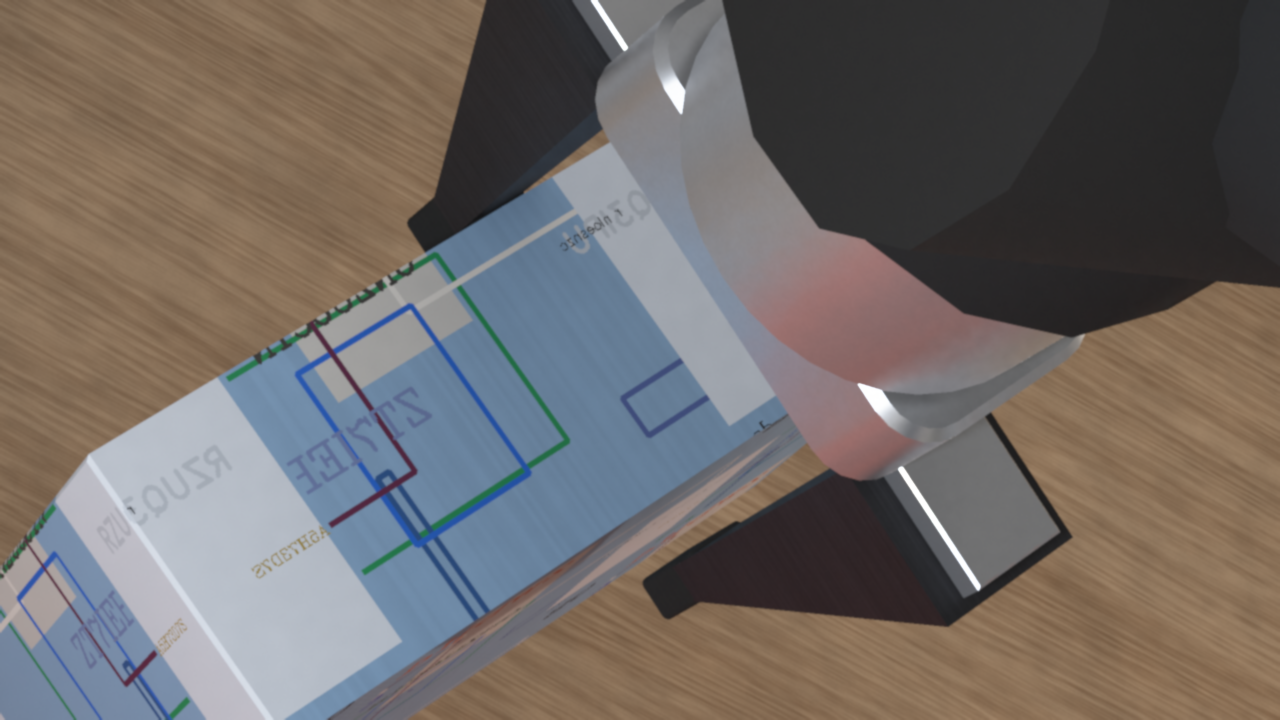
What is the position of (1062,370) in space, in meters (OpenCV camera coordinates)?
(0.253, 0.006, 2.527)

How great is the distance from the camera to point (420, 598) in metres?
0.734

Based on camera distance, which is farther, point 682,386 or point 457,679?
point 457,679

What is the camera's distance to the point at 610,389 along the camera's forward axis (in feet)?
2.504

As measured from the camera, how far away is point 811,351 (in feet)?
2.162

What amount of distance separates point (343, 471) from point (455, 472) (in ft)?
0.069

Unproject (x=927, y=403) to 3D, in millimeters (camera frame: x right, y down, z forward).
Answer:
(46, 7, 672)

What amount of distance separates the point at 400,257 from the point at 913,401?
168.3 cm

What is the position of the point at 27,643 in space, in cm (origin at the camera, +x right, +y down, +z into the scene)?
(-11.3, 5.2, 77.8)

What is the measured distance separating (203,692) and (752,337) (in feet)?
0.393

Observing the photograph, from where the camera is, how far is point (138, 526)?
718 millimetres

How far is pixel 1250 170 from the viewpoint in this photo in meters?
0.525

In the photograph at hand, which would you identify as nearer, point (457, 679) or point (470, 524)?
point (470, 524)

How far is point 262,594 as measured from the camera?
2.370ft

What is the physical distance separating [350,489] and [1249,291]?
6.397 feet

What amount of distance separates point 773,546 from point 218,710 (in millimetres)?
100

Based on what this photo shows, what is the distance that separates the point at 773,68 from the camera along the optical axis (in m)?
0.583

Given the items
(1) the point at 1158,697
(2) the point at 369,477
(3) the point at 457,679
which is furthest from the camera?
(1) the point at 1158,697

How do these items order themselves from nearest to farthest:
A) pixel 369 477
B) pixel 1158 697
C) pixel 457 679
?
pixel 369 477
pixel 457 679
pixel 1158 697

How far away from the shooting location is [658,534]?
0.866m

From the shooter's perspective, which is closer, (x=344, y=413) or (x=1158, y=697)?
(x=344, y=413)

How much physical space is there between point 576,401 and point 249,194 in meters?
1.576

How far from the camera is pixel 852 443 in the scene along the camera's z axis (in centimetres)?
68.0
